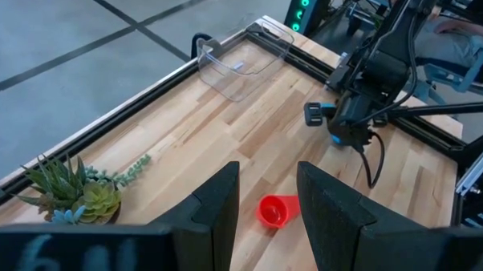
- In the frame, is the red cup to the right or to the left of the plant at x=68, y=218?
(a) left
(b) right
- b
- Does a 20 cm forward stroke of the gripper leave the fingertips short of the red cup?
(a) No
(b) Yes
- b
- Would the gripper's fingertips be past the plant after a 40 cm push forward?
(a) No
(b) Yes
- b
